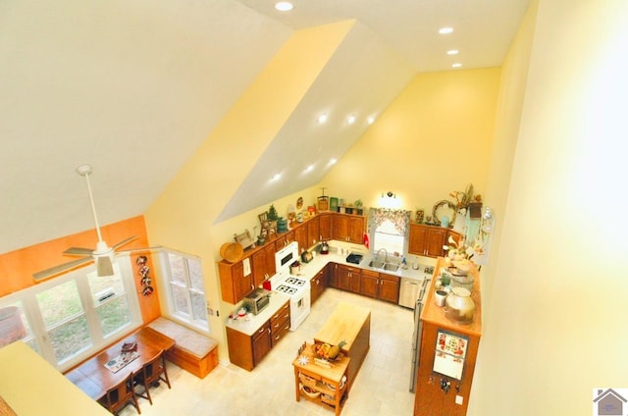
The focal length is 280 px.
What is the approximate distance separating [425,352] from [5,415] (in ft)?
13.0

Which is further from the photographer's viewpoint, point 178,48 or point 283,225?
point 283,225

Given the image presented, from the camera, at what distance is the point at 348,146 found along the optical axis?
7.02 m

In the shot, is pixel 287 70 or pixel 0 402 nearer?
pixel 0 402

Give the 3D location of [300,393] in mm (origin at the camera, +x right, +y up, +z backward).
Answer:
(-219, -3073, -4707)

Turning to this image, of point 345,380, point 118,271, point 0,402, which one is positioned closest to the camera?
point 0,402

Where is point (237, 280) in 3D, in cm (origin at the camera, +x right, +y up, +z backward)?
(-134, -127, -502)

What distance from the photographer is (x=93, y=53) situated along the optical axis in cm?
230

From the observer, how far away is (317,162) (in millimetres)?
6172

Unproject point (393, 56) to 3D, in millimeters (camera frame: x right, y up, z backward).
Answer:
(1173, 2223, -4176)

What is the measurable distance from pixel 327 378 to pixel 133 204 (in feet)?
14.1

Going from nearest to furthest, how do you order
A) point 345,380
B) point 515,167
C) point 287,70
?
point 515,167
point 287,70
point 345,380

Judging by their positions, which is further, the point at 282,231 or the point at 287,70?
the point at 282,231

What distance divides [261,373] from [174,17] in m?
5.45

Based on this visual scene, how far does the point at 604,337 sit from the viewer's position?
91 centimetres

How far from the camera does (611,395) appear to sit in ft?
2.75

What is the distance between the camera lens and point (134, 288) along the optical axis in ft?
18.4

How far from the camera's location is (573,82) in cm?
128

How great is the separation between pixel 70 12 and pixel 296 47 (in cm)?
201

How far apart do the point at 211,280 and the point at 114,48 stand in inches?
149

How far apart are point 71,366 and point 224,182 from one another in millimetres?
4005

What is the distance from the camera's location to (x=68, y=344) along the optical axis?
478 cm

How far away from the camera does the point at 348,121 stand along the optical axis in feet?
17.2
